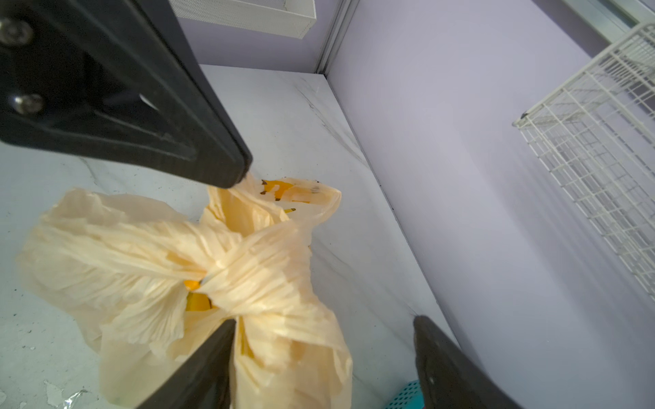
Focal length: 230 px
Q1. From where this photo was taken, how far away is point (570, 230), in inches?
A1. 11.8in

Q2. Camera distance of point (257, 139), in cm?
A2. 47.3cm

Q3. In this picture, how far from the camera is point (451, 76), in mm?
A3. 394mm

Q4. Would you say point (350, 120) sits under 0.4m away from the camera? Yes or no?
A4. no

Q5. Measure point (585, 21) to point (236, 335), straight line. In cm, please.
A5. 41.6cm

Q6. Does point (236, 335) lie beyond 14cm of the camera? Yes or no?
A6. no

